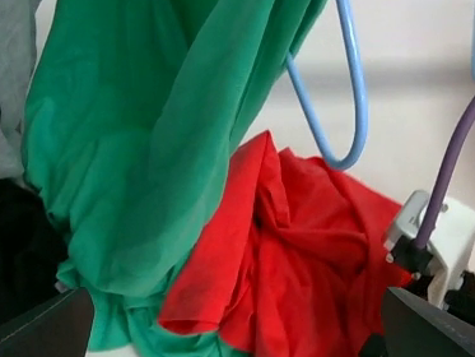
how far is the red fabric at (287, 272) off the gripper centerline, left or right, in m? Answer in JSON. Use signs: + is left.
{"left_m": -0.039}
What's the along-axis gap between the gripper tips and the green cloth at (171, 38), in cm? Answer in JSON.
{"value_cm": 23.8}
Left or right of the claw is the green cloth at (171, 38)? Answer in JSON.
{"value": "left"}
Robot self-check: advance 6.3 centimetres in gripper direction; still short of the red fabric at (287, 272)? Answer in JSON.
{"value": true}
